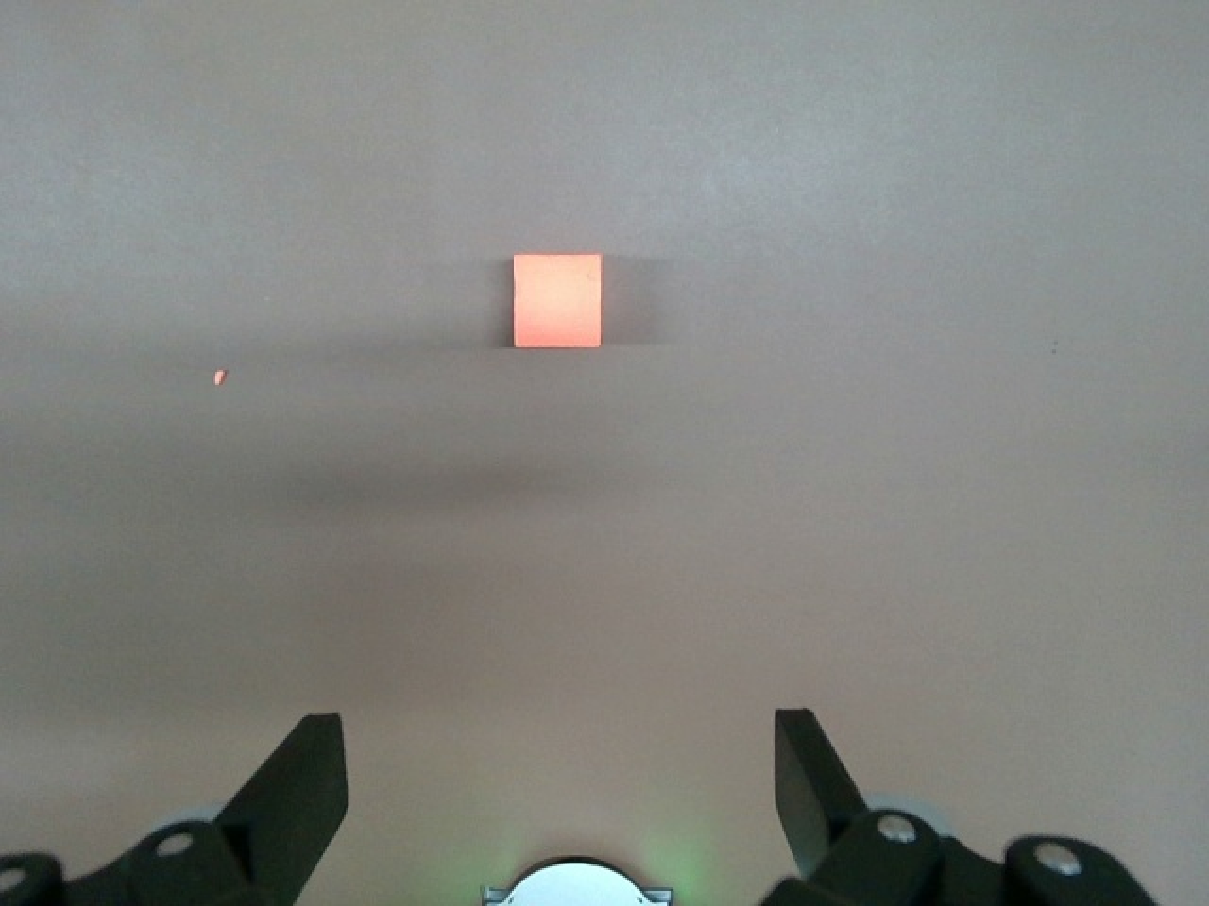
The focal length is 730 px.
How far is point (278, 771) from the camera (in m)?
0.125
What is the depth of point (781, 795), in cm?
14.5
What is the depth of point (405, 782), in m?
0.679
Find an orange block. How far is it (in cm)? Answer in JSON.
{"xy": [556, 306], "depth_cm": 49.6}
